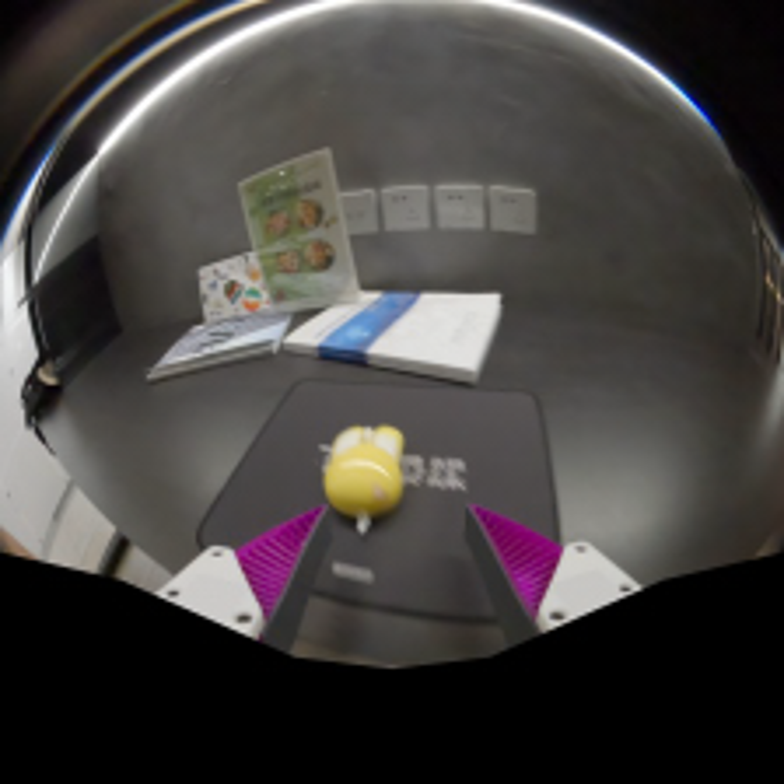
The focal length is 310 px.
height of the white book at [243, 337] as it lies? roughly 2.5 cm
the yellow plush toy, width roughly 5.5 cm
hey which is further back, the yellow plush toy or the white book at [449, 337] the white book
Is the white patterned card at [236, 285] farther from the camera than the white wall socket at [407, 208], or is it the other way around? the white patterned card
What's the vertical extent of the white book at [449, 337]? roughly 3.4 cm
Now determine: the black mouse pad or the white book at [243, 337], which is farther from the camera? the white book
